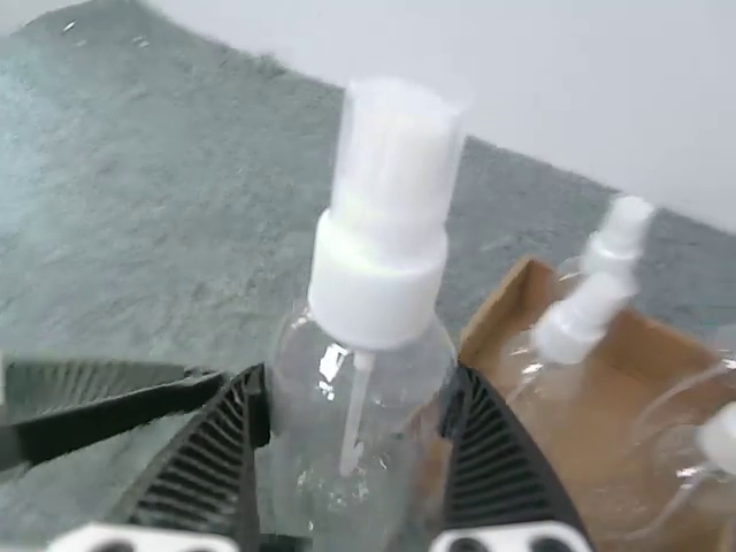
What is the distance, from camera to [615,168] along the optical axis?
443 millimetres

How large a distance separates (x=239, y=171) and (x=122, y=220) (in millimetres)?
102

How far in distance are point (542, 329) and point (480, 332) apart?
0.303ft

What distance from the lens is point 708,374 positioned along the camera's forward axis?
0.879 feet

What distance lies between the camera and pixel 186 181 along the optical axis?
0.442 meters

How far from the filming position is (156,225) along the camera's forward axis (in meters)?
0.408

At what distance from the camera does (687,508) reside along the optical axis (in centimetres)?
28.2

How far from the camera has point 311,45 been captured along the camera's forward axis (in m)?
0.522

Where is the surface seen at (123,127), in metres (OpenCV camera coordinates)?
(-0.239, -0.140, 0.487)

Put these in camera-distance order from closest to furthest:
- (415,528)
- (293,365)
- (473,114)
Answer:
(293,365), (415,528), (473,114)

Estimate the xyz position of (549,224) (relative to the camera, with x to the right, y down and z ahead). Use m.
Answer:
(0.139, -0.043, 0.423)

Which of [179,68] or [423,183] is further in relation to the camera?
[179,68]

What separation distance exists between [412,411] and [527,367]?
14.0cm

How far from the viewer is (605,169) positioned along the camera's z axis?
44.9 centimetres

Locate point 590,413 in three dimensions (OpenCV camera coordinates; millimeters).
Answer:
(129, 83, 318)

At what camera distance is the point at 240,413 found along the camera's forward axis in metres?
0.106

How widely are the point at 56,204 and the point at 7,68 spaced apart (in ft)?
0.814

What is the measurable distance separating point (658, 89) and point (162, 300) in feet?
1.279

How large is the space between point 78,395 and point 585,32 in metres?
0.398

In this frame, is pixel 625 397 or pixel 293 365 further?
pixel 625 397

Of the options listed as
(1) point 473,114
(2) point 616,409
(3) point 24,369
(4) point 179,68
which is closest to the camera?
(3) point 24,369

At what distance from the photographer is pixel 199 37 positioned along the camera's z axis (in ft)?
1.940

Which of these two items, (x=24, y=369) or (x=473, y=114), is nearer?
(x=24, y=369)
